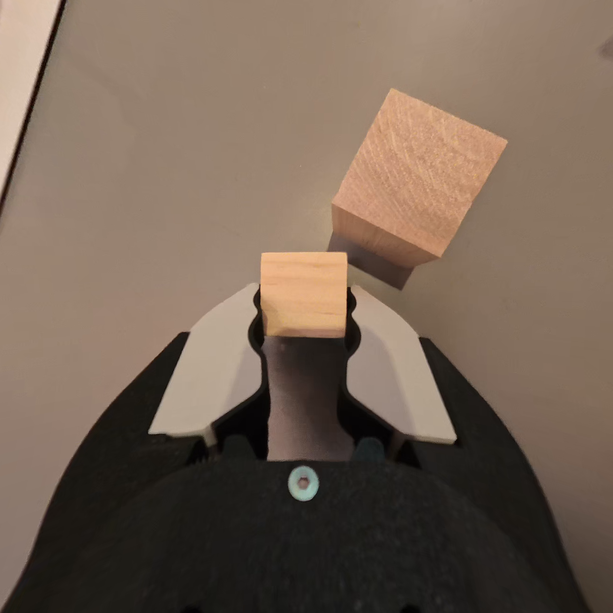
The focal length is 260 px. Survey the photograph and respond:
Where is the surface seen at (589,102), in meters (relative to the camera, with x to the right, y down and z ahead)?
(0.153, -0.110, 0.139)

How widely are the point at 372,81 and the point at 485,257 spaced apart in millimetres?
122

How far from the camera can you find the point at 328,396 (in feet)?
0.539

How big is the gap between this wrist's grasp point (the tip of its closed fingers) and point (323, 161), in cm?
8.0

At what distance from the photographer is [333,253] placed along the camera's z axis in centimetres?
11.4

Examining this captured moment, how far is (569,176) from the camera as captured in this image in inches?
5.58

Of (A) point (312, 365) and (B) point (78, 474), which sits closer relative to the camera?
(B) point (78, 474)

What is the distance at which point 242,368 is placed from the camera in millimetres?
78

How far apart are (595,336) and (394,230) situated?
0.461 feet

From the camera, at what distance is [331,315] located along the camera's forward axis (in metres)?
0.114

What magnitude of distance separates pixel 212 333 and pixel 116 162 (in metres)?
0.161

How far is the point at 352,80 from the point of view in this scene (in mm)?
152

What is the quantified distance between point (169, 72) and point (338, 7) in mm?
110

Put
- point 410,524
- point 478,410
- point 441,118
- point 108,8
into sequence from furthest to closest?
1. point 108,8
2. point 441,118
3. point 478,410
4. point 410,524

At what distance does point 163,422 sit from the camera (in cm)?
6.3

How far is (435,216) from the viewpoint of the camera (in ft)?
0.340

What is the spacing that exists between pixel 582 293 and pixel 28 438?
14.93 inches

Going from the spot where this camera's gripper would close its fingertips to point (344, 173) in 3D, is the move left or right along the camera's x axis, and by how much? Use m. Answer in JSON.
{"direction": "right", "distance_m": 0.024}

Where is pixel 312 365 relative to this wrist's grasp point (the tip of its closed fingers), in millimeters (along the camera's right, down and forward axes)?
(5, 47, 21)

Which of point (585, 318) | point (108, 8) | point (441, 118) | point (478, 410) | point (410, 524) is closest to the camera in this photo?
point (410, 524)

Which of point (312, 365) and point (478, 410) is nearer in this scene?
point (478, 410)

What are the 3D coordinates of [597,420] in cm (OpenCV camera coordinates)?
(16.6, 6.5, 14.7)

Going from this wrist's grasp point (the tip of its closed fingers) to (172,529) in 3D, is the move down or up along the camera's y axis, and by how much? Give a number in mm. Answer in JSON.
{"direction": "down", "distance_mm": 47}

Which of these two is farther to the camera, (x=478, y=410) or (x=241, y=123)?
(x=241, y=123)

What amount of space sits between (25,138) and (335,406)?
0.911 ft

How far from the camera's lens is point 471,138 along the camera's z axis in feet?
0.329

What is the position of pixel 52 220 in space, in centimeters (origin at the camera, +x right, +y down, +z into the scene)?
(-17.7, -6.0, 17.9)
